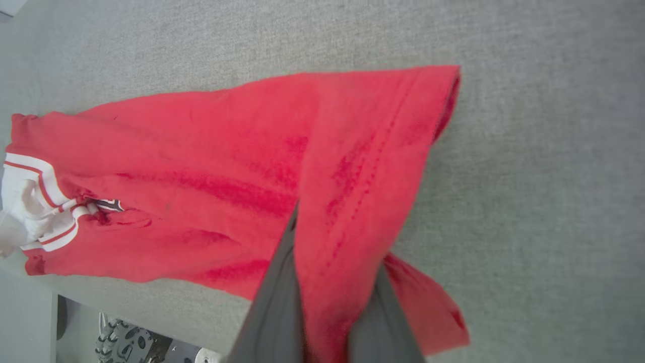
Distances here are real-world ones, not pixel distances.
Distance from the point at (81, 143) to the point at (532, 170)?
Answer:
Roughly 327 millimeters
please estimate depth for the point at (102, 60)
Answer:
Roughly 230 millimeters
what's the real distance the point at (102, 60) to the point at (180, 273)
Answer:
Roughly 220 millimeters
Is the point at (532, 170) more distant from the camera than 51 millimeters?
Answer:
Yes
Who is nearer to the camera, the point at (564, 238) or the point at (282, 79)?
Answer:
The point at (564, 238)
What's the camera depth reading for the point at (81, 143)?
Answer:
Roughly 210 millimeters
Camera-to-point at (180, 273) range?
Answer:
Roughly 185 millimeters
